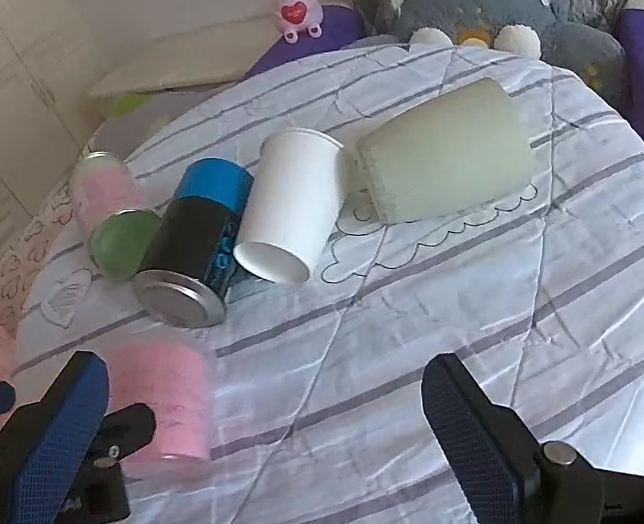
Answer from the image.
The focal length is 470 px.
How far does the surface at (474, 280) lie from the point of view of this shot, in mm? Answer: Somewhere near 273 mm.
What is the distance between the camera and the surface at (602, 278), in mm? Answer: I'd estimate 242 mm.
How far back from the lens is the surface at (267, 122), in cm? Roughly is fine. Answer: 47 cm, roughly.
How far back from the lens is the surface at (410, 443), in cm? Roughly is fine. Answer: It's roughly 22 cm from the lens.
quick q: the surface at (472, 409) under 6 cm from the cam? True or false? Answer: false
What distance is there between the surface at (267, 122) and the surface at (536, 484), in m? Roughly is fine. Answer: I'd say 0.45 m.
